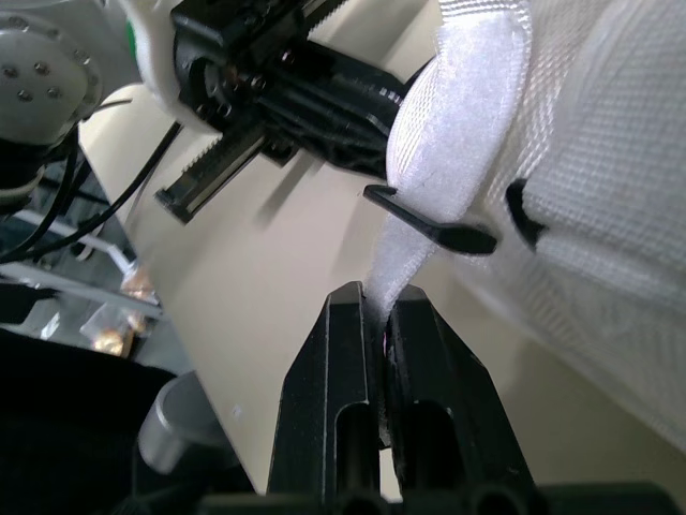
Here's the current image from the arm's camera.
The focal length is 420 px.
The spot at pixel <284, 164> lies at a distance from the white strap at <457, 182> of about 121 millimeters.
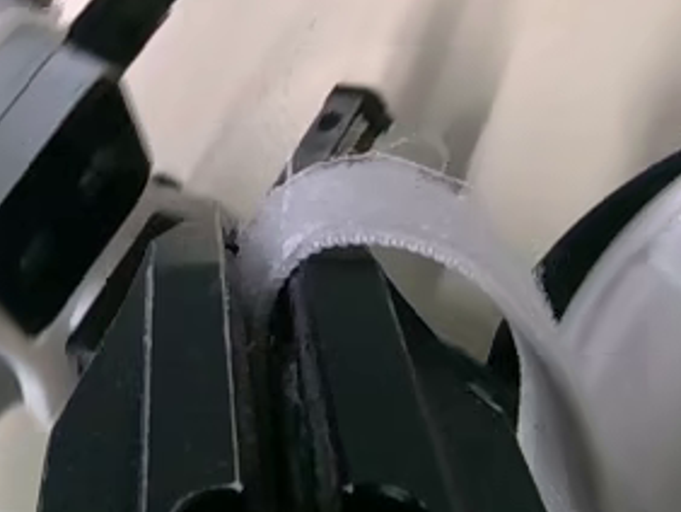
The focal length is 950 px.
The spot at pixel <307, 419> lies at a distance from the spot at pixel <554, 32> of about 172 millimeters.
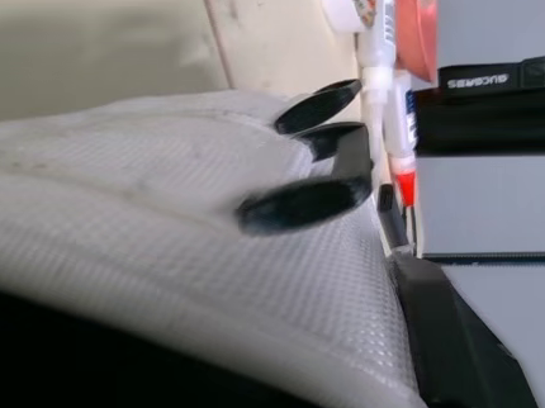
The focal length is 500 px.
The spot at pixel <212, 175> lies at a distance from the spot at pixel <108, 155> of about 14 millimeters.
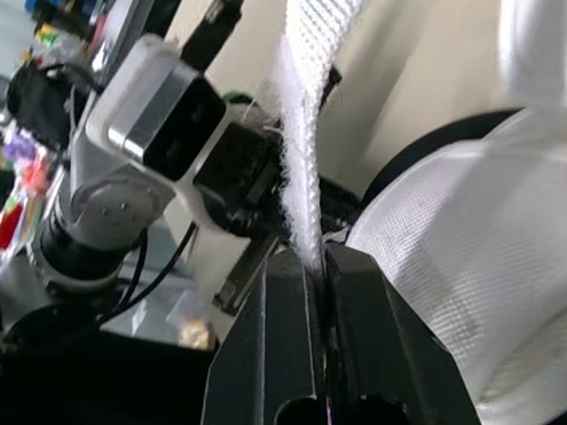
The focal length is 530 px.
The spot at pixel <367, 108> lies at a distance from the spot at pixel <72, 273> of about 219 millimeters.
